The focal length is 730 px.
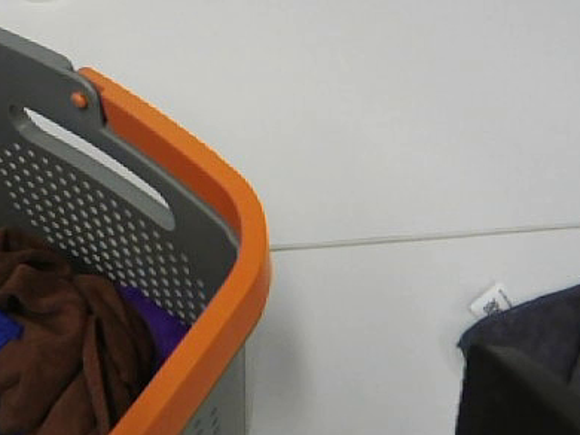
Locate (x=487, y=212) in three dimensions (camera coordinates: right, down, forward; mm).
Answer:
(134, -4, 519)

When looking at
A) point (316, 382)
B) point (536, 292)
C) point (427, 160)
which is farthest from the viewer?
point (427, 160)

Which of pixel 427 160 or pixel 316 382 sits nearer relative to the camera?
pixel 316 382

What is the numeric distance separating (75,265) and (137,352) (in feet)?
0.315

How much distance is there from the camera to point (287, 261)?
1.619 feet

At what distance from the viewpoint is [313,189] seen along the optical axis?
1.742 feet

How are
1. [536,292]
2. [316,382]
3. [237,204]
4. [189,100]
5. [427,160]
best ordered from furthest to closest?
[189,100], [427,160], [536,292], [316,382], [237,204]

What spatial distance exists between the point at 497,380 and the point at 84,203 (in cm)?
31.4

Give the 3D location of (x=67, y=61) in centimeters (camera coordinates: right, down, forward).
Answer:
(-10.1, -7.0, 32.4)

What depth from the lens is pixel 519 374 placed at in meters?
0.109

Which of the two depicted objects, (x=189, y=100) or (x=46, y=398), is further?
(x=189, y=100)

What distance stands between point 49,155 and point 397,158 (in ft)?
0.884

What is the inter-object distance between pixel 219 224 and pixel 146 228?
0.077 m

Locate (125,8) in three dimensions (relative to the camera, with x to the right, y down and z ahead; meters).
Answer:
(-0.152, -0.194, 0.667)

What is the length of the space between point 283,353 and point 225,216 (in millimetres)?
185

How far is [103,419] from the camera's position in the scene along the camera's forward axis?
1.136 feet

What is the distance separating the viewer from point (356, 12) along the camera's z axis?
660 mm

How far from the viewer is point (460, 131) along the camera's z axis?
0.567m

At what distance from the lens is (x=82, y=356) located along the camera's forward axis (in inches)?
14.57

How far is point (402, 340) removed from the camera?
457mm

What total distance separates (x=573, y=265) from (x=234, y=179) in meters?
0.296

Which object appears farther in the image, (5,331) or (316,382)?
(316,382)

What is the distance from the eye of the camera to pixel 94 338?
36.9cm
